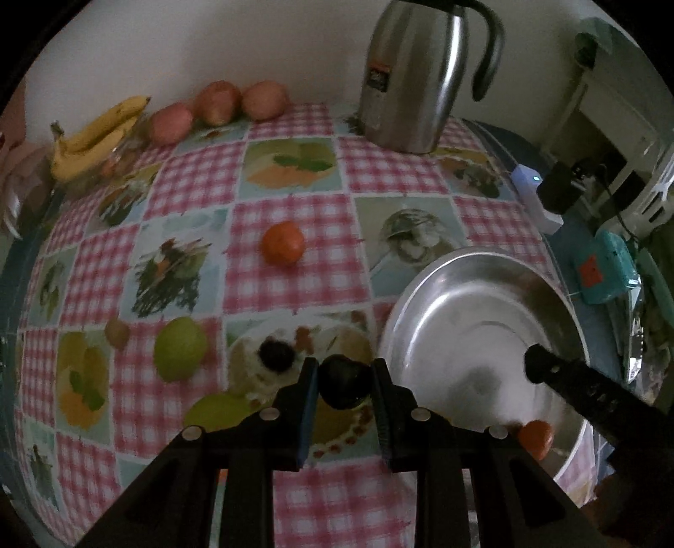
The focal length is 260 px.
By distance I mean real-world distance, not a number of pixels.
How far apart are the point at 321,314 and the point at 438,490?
16.6 centimetres

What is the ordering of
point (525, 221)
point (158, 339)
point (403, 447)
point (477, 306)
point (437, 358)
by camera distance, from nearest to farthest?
point (403, 447), point (158, 339), point (437, 358), point (477, 306), point (525, 221)

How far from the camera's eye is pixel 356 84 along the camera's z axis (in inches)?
13.13

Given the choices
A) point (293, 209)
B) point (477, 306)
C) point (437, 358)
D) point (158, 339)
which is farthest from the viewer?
point (293, 209)

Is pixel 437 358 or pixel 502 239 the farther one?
pixel 502 239

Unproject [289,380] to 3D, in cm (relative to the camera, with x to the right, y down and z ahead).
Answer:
(-3.8, 6.3, 18.2)

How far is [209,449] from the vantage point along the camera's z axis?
6.2 centimetres

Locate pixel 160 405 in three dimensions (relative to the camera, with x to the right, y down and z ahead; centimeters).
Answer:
(-14.8, 8.9, 16.0)

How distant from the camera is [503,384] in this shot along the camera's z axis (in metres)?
0.190

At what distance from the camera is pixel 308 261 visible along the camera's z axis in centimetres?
22.2

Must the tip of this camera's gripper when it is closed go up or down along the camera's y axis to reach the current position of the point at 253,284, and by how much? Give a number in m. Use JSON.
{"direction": "up", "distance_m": 0.044}

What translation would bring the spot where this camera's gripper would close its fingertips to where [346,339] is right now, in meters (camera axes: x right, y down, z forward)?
(0.005, -0.001, 0.067)

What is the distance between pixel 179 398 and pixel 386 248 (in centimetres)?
22.3

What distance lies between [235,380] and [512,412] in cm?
23.8

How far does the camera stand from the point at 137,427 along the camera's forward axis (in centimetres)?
14.7

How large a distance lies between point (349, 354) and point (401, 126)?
280 mm

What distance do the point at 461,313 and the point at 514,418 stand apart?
11.4 centimetres

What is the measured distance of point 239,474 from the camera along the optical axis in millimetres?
51

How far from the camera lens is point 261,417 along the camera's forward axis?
76 mm

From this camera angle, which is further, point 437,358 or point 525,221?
point 525,221

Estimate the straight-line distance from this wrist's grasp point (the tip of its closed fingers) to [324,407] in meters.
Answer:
0.066

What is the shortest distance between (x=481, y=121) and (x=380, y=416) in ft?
1.916

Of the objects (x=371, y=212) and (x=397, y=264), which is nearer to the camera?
(x=397, y=264)

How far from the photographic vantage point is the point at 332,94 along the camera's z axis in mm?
345

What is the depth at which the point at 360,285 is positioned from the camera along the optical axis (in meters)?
0.217

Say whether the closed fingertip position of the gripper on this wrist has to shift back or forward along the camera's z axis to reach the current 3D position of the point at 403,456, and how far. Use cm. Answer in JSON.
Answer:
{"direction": "back", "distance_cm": 6.6}

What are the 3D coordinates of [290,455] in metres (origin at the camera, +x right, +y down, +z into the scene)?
(-0.015, 0.047, 0.065)
